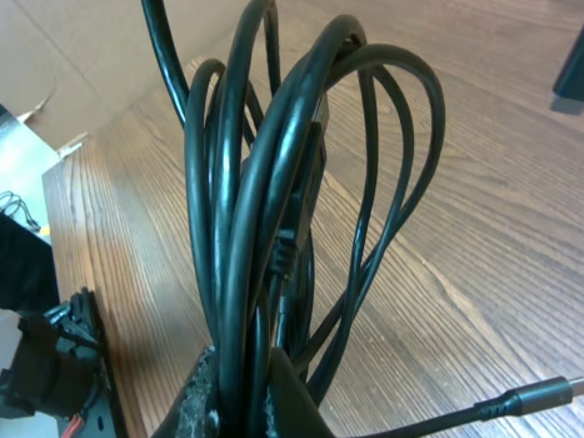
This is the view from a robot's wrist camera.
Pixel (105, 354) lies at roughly 49 cm from the camera.
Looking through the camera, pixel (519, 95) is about 50 cm away.
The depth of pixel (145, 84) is 84 cm.
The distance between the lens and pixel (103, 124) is 84 cm.
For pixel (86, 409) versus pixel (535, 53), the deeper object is pixel (535, 53).
